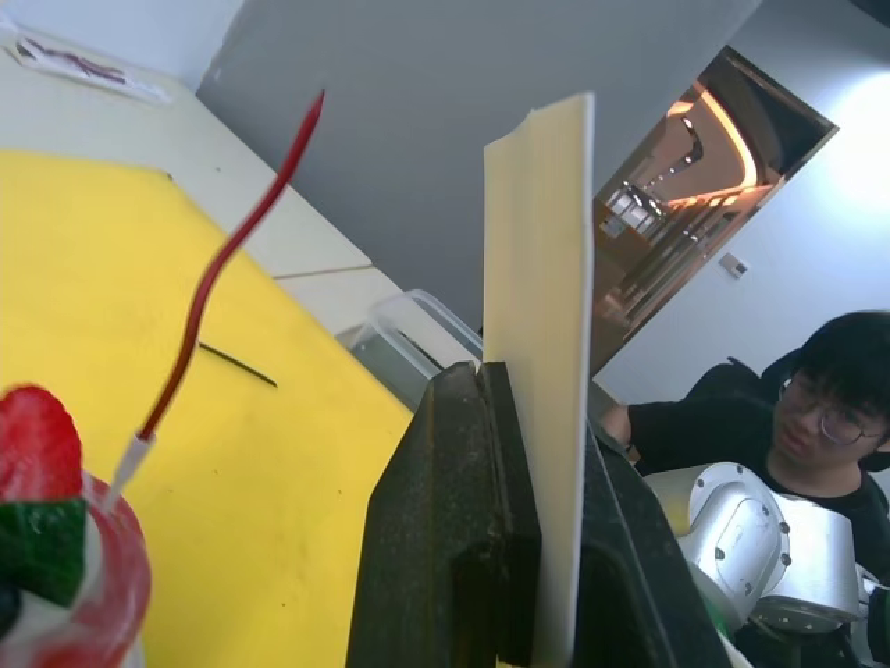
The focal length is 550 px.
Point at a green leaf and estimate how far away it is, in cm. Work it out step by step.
Position in the image: (42, 535)
Endpoints: (43, 503), (43, 596)
Size in the image = 596 − 503 = 93 px
Physical size ≈ 1.8 cm
Distance = focal length × physical size / size in the image = 550 × 1.8 / 93 = 10.6 cm
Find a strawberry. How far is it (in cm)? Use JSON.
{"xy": [38, 434], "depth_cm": 12.4}
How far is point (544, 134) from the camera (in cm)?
6.6
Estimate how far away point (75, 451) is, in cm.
13.0
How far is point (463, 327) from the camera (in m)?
0.548
